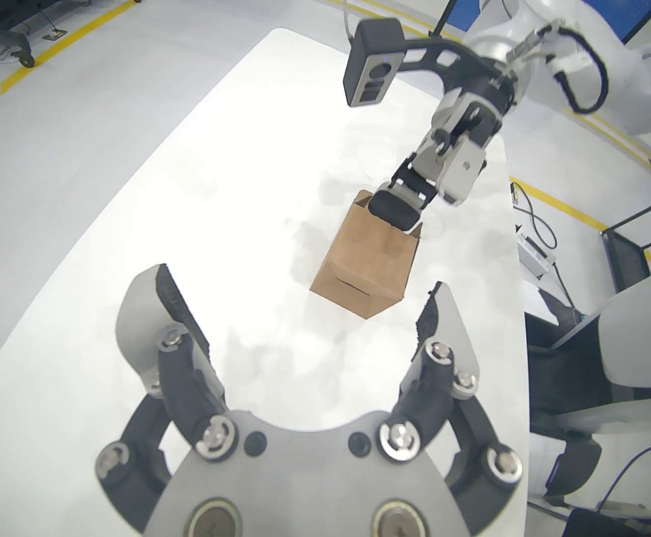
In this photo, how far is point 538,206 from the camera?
57.62 inches

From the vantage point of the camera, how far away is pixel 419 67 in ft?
0.695

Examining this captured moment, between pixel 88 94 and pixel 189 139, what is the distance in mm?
1415

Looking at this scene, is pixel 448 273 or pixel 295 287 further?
pixel 448 273

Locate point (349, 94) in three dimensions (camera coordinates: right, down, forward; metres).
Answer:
(0.037, -0.170, 0.227)

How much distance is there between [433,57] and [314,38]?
2.173 m

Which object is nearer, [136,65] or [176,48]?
[136,65]

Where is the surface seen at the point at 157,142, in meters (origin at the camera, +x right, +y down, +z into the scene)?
(-0.705, -0.601, 1.084)

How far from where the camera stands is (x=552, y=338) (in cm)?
65.5

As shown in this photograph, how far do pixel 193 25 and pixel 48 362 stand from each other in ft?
7.395

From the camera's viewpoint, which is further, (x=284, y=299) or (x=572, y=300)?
(x=572, y=300)

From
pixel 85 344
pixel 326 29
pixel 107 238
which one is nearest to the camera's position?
pixel 85 344

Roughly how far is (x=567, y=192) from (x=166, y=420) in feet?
8.141

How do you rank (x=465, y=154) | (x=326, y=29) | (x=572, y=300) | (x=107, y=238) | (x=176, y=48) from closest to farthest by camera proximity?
(x=465, y=154) → (x=107, y=238) → (x=572, y=300) → (x=176, y=48) → (x=326, y=29)

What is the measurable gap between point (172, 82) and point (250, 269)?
5.153 ft

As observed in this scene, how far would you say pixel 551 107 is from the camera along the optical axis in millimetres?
2112

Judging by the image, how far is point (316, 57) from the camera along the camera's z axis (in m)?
0.501

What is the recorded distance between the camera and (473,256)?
38.4 centimetres

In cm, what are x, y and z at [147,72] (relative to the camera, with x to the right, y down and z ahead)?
(-90.4, -110.8, 125.1)

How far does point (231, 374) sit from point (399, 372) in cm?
18.8

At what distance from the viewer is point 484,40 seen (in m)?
0.189

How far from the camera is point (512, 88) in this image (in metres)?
0.194

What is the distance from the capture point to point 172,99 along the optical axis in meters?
1.204
